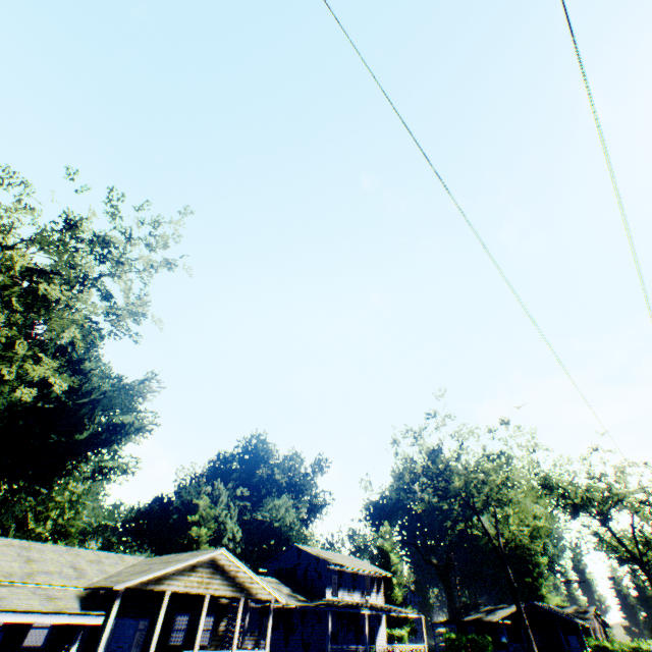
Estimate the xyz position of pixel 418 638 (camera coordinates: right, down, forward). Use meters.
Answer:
(20.61, 69.80, 72.88)

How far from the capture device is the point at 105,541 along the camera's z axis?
73.9 meters

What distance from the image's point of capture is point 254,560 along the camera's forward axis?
175 ft

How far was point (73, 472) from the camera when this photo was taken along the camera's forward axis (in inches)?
1821

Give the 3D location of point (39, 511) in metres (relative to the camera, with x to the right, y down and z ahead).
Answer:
(-53.06, 34.40, 60.31)

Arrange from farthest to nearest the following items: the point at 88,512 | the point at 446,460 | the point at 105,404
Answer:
the point at 88,512 → the point at 105,404 → the point at 446,460

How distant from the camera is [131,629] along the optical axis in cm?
1900

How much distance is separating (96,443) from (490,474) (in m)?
47.9

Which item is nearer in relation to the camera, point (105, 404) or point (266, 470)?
point (105, 404)

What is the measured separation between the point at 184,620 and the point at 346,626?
56.1 ft

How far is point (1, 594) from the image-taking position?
15047mm

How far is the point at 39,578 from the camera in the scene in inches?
688

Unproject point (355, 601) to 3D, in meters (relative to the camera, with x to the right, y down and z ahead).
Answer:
(3.12, 29.59, 35.00)

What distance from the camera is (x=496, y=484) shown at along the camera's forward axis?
33.8 meters

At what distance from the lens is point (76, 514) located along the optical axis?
215 feet

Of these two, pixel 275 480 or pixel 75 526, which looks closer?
pixel 275 480

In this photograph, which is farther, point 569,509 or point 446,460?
point 569,509

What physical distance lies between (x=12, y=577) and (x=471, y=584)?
94.0m

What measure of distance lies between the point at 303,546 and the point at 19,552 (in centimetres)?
2792

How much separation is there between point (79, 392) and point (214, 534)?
26745mm

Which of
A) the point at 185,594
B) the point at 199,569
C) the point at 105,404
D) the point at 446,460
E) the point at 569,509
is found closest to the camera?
the point at 199,569

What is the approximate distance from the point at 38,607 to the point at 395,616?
6201cm

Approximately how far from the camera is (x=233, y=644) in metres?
19.1
